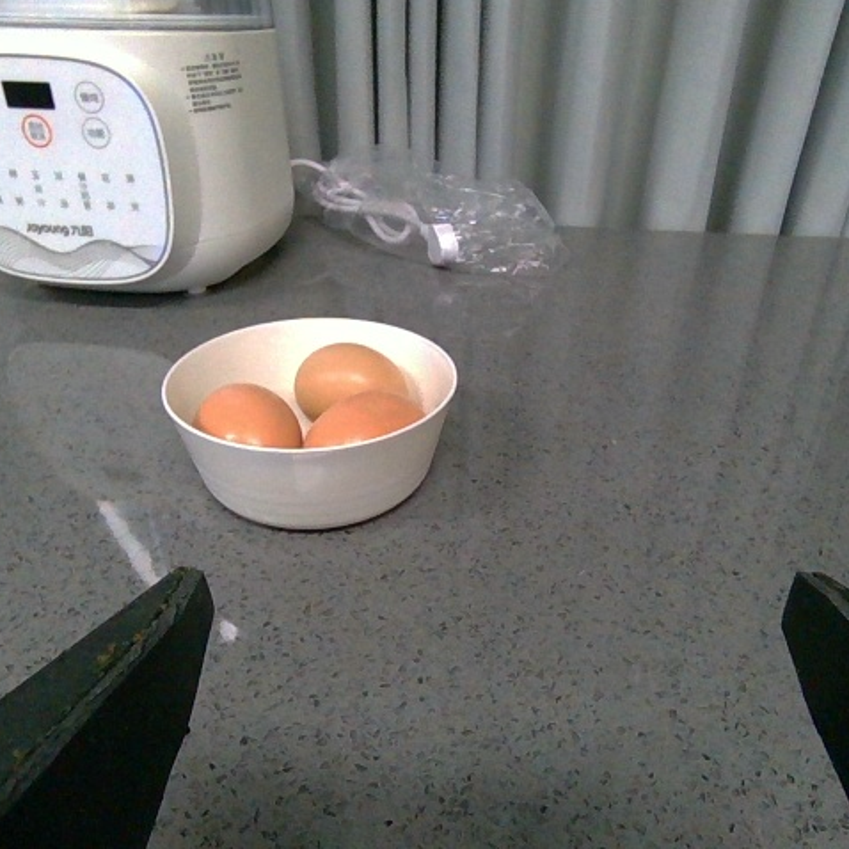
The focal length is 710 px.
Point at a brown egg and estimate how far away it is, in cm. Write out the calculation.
Pixel: (245, 414)
Endpoints: (199, 408), (296, 420)
Size in the image = √((296 − 199)² + (420 − 408)²) = 98 px
Actual size ≈ 3.9 cm
Depth = focal length × actual size ÷ size in the image = 710 × 3.9 ÷ 98 = 28.3 cm
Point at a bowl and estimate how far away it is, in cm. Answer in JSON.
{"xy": [333, 485], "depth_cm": 25.6}
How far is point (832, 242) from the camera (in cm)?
65.2
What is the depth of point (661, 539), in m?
0.280
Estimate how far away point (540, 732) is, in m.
0.204
